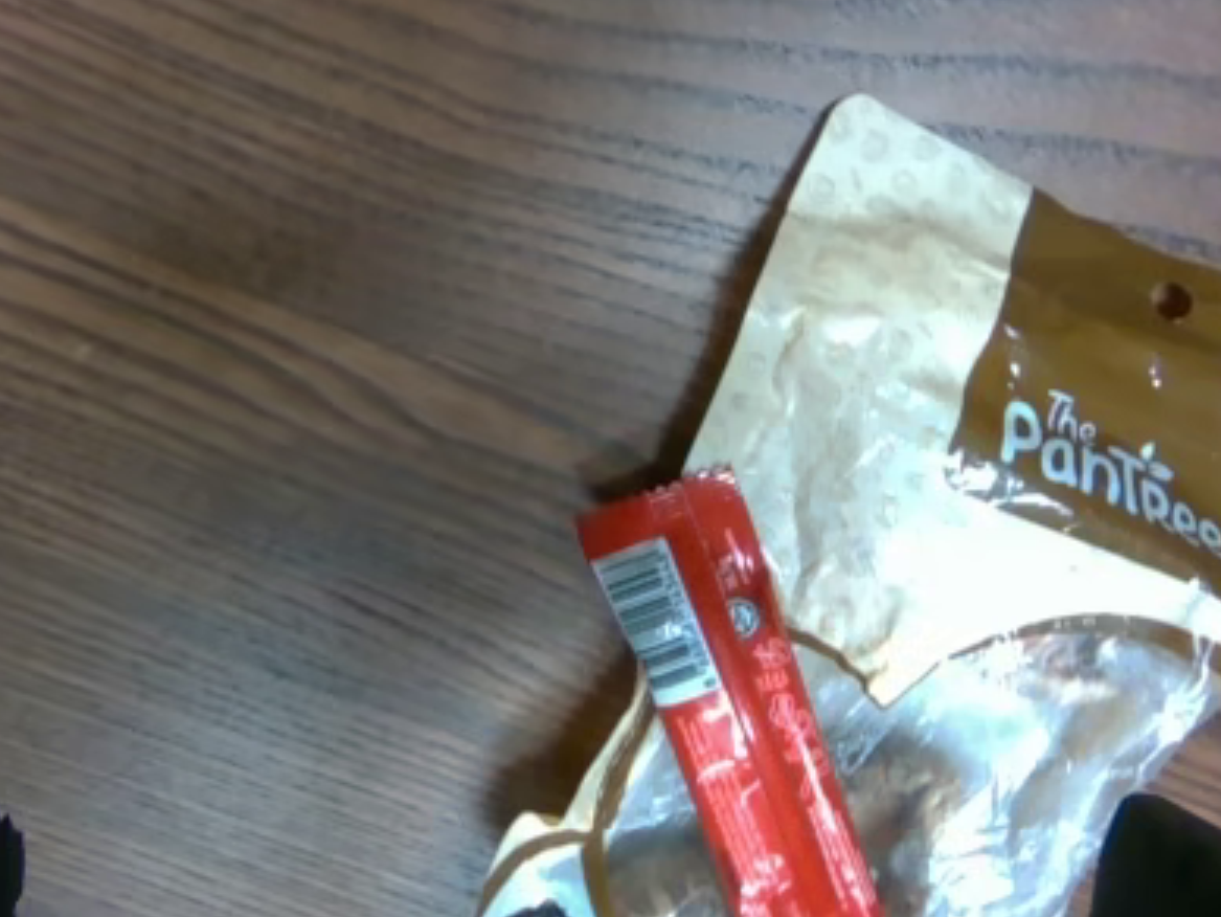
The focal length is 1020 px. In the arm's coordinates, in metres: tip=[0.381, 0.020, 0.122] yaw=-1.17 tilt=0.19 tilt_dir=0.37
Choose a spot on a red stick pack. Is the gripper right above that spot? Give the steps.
Red stick pack: at (670, 541)
Where the gripper would land: (531, 495)
Offset right in the image ≈ 0.028 m
Offset up in the image ≈ -0.004 m
Image right, in the arm's axes = (cos(yaw), sin(yaw)) = (cos(-1.17), sin(-1.17)) = (0.390, -0.921)
Image up, in the arm's axes = (-sin(yaw), cos(yaw)) = (0.921, 0.390)
Move = offset right · image right + offset up · image up = 0.028 · (0.390, -0.921) + (-0.004) · (0.921, 0.390) = (0.007, -0.027) m
Goal = tip + move = (0.381, 0.020) + (0.007, -0.027) = (0.388, -0.007) m
Distance to move = √(0.007² + (-0.027)²) = 0.028 m
Lined up (within 0.02 m)? 0.028 ≥ 0.02, so no
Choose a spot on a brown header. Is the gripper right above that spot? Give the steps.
Brown header: at (1137, 384)
Where the gripper would land: (531, 495)
Offset right in the image ≈ 0.116 m
Offset up in the image ≈ 0.028 m
Image right, in the arm's axes = (cos(yaw), sin(yaw)) = (cos(-1.17), sin(-1.17)) = (0.390, -0.921)
Image up, in the arm's axes = (-sin(yaw), cos(yaw)) = (0.921, 0.390)
Move = offset right · image right + offset up · image up = 0.116 · (0.390, -0.921) + 0.028 · (0.921, 0.390) = (0.071, -0.096) m
Goal = tip + move = (0.381, 0.020) + (0.071, -0.096) = (0.452, -0.076) m
Distance to move = √(0.071² + (-0.096)²) = 0.119 m
Lined up (within 0.02 m)? 0.119 ≥ 0.02, so no
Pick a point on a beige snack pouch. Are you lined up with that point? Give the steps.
Beige snack pouch: at (1087, 472)
Where the gripper would land: (531, 495)
Offset right in the image ≈ 0.105 m
Offset up in the image ≈ 0.012 m
Image right, in the arm's axes = (cos(yaw), sin(yaw)) = (cos(-1.17), sin(-1.17)) = (0.390, -0.921)
Image up, in the arm's axes = (-sin(yaw), cos(yaw)) = (0.921, 0.390)
Move = offset right · image right + offset up · image up = 0.105 · (0.390, -0.921) + 0.012 · (0.921, 0.390) = (0.052, -0.092) m
Goal = tip + move = (0.381, 0.020) + (0.052, -0.092) = (0.433, -0.072) m
Distance to move = √(0.052² + (-0.092)²) = 0.106 m
Lined up (within 0.02 m)? 0.106 ≥ 0.02, so no
